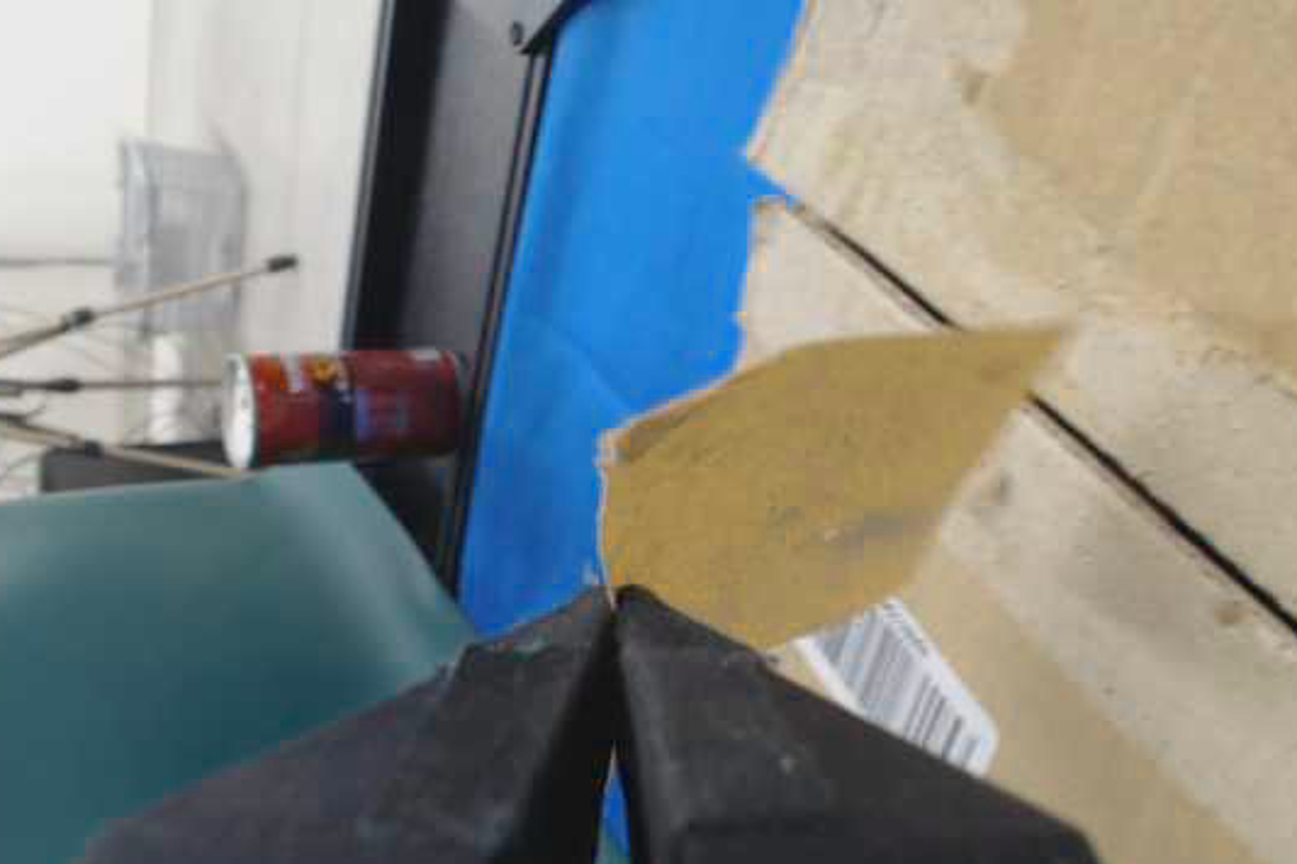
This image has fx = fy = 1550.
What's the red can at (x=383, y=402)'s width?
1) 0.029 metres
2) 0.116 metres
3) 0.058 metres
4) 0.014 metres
1)
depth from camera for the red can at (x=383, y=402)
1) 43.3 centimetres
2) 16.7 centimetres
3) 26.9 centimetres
1)
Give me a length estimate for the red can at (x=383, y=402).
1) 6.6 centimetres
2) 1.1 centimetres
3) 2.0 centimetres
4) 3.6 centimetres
1)
